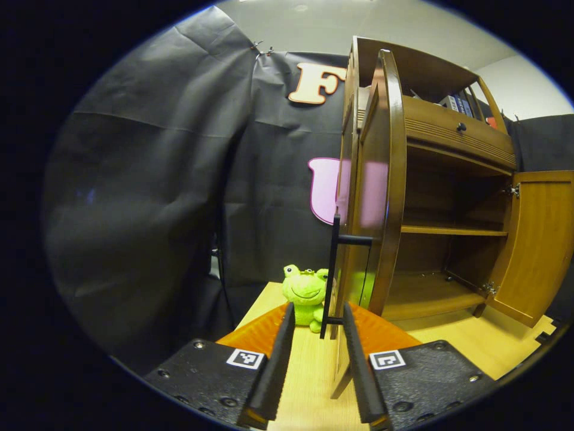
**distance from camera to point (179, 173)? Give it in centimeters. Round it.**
39 centimeters

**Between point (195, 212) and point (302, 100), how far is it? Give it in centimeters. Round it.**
66 centimeters

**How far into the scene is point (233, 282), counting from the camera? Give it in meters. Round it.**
0.65 meters

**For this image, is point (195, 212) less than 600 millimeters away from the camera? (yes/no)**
yes

